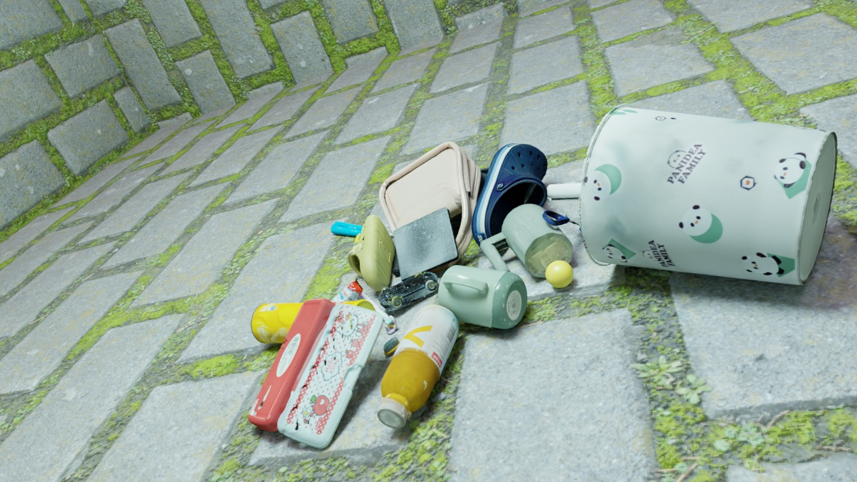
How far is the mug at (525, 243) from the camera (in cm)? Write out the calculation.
Opposite edges: (490, 262), (555, 218)
Physical size across the line of sight ≈ 12.3 cm
Apparent size = √((555 − 490)² + (262 − 218)²) = 78 px
Focal length ≈ 610 px
Distance from the camera = focal length × physical size / apparent size = 610 × 12.3 / 78 = 96.2 cm
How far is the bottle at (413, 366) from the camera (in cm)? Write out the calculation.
Opposite edges: (444, 306), (387, 426)
Physical size across the line of sight ≈ 17.6 cm
Apparent size = √((444 − 387)² + (426 − 306)²) = 133 px
Distance from the camera = focal length × physical size / apparent size = 610 × 17.6 / 133 = 80.7 cm
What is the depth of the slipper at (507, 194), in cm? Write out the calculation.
Opposite edges: (510, 143), (479, 244)
Physical size across the line of sight ≈ 18.5 cm
Apparent size = √((510 − 479)² + (244 − 143)²) = 106 px
Distance from the camera = focal length × physical size / apparent size = 610 × 18.5 / 106 = 106.5 cm
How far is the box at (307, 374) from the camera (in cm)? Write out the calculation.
Opposite edges: (350, 304), (289, 438)
Physical size across the line of sight ≈ 20.7 cm
Apparent size = √((350 − 289)² + (438 − 304)²) = 147 px
Distance from the camera = focal length × physical size / apparent size = 610 × 20.7 / 147 = 85.9 cm
